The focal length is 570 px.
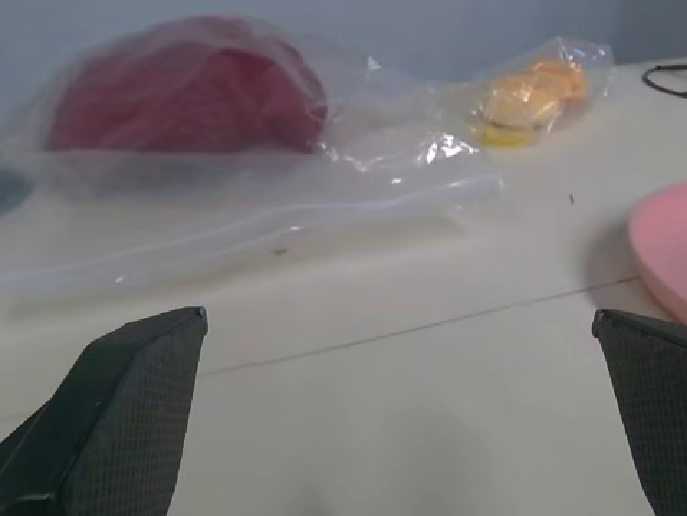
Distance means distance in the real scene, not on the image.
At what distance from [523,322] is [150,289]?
0.186m

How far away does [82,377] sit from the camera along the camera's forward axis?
0.227ft

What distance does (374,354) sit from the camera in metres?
0.250

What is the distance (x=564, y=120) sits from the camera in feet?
1.633

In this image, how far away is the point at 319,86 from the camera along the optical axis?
0.368m

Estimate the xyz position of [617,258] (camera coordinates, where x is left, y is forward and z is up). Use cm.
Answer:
(-15.3, 31.4, 0.0)

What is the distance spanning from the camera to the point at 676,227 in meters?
0.316

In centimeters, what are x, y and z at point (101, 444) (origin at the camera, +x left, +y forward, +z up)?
(2.7, 6.2, -2.1)

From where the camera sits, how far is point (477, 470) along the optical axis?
193 mm

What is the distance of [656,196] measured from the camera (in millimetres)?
322

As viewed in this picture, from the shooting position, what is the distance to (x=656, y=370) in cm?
8.2

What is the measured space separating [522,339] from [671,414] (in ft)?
0.602

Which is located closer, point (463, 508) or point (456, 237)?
point (463, 508)

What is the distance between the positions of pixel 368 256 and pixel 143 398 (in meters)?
0.246

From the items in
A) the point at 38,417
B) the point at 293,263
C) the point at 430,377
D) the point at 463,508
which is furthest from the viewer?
the point at 293,263

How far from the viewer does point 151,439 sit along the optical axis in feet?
0.244

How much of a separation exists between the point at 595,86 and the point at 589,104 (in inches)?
0.82

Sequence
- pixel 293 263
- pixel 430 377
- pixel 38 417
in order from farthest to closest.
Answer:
pixel 293 263, pixel 430 377, pixel 38 417

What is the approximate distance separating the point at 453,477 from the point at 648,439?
0.119 m

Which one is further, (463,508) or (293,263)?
(293,263)

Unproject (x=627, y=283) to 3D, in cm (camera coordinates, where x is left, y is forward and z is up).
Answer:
(-14.7, 29.1, -1.3)

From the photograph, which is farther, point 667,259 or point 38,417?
point 667,259
